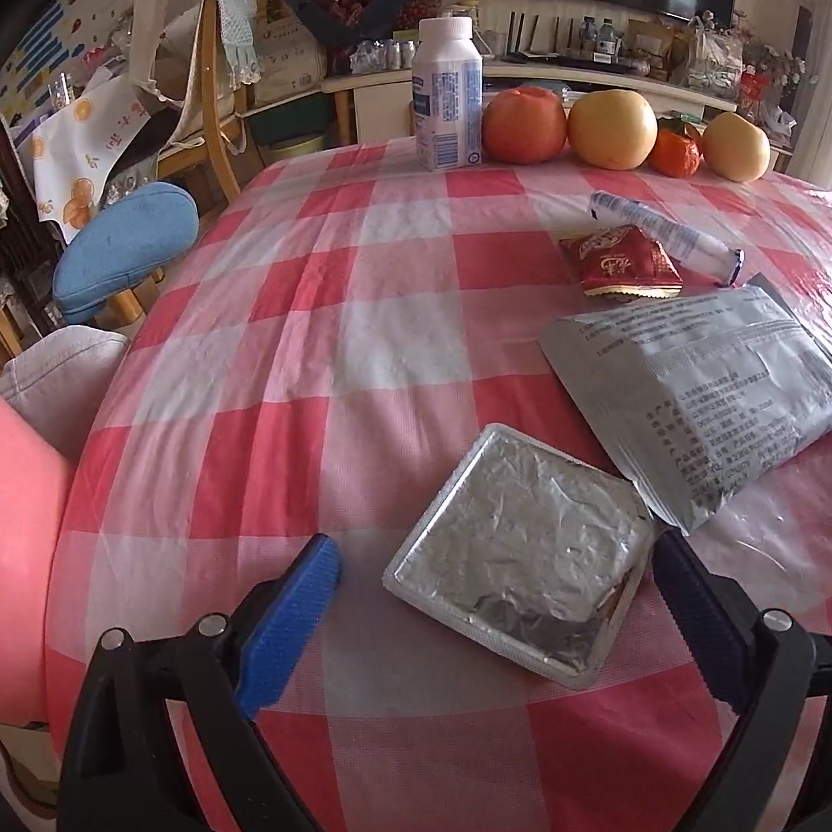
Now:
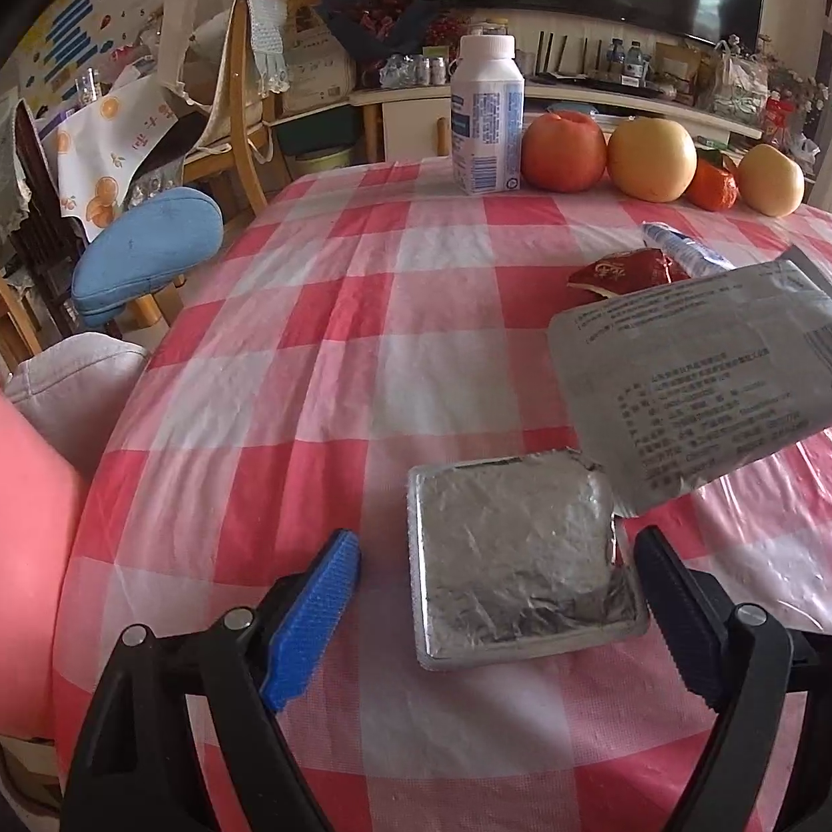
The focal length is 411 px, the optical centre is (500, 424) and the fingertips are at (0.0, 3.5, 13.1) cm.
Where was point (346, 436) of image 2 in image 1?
[310, 395]
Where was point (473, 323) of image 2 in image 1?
[430, 287]
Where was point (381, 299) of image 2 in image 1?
[345, 270]
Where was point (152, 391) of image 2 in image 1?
[132, 373]
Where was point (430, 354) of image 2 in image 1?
[388, 317]
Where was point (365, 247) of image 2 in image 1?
[331, 225]
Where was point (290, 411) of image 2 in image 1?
[259, 377]
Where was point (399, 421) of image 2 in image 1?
[358, 378]
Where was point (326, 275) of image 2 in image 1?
[294, 253]
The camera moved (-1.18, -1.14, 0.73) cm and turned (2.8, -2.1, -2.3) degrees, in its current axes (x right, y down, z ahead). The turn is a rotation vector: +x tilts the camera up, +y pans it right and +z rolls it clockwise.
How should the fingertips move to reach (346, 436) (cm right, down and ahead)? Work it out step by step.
Match in image 1: (310, 395)
Lens distortion: too large to triangulate
Depth: about 14.5 cm
Right of the camera: about -5.7 cm
Down from the camera: about 0.4 cm
Offset = (right, down, depth) - fingertips = (-5.7, 0.4, 14.5) - (0.0, 3.5, 13.1) = (-5.7, -3.1, 1.4) cm
Between the fingers? no
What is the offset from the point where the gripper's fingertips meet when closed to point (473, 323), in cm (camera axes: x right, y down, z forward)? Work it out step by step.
Match in image 1: (430, 287)
Lens distortion: too large to triangulate
Depth: about 18.6 cm
Right of the camera: about -1.3 cm
Down from the camera: about -4.7 cm
Offset = (right, down, depth) - fingertips = (-1.3, -4.7, 18.6) - (0.0, 3.5, 13.1) = (-1.3, -8.2, 5.5) cm
Between the fingers? no
